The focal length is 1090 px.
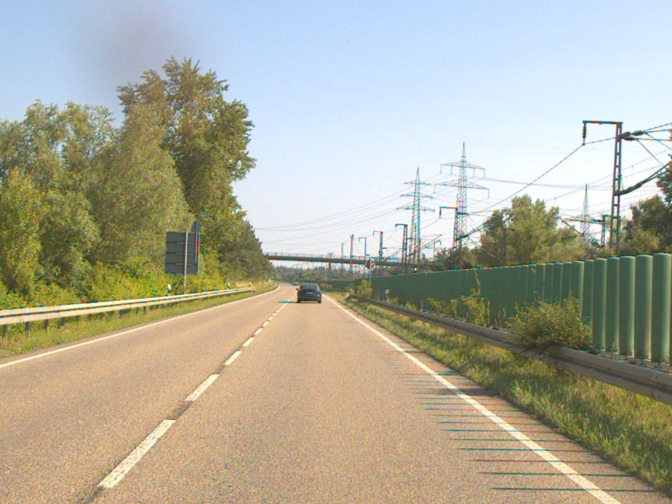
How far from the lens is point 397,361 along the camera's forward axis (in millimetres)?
21682

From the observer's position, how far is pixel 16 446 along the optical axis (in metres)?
9.91

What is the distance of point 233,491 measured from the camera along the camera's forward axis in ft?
26.1

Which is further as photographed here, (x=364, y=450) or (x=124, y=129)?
(x=124, y=129)

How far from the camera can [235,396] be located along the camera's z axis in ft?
47.6

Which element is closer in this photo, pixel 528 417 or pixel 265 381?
pixel 528 417

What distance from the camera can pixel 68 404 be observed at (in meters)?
13.2

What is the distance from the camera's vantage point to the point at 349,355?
23036 mm

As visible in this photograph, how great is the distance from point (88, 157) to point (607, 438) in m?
60.3

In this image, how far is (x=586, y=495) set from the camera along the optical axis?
806 cm

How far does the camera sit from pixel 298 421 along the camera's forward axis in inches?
475

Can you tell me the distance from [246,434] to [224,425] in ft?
2.34

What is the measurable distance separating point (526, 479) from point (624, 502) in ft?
3.21

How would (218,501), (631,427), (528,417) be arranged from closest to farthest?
(218,501), (631,427), (528,417)

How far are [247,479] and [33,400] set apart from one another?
19.2 feet

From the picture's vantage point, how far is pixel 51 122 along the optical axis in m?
62.2

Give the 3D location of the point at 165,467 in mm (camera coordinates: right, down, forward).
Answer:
(-1400, 1682, 8944)

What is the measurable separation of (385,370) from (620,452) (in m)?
9.73

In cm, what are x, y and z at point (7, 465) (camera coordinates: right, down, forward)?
(-268, 166, 891)

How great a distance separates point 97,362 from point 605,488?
42.4ft

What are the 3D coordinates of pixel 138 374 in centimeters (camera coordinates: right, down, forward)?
(-319, 188, 1760)

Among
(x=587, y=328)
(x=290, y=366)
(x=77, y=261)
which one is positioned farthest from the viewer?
(x=77, y=261)
